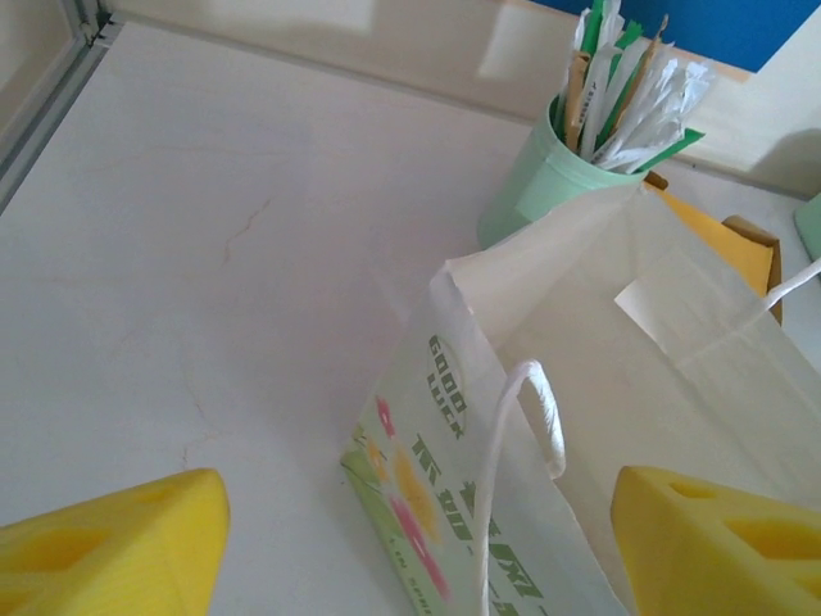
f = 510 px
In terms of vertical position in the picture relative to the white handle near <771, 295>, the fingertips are further down.
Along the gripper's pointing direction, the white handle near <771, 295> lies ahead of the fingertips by 0.106 m.
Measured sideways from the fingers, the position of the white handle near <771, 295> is 0.136 m right.
